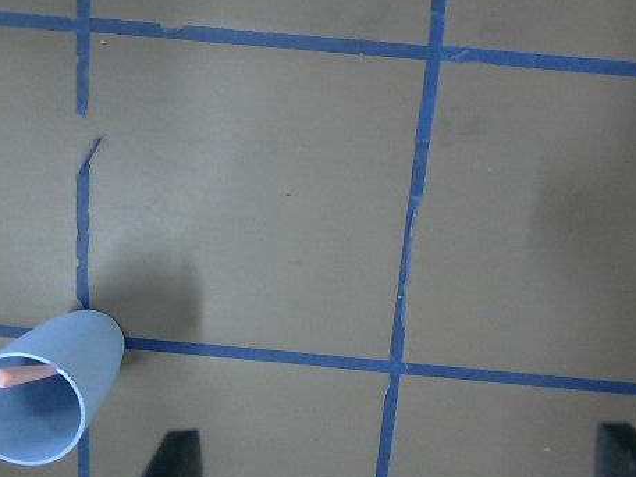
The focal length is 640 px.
How far should the hand move laterally to line up with the cup near [36, 397]?
[A] left 23 cm
[B] right 23 cm
Answer: [A]
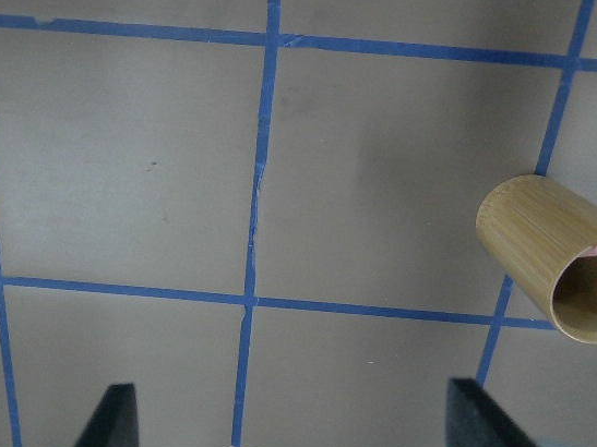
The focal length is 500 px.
How far should the hand move laterally to line up with the cylinder near [544, 254]?
[A] left 19 cm
[B] right 19 cm
Answer: [B]
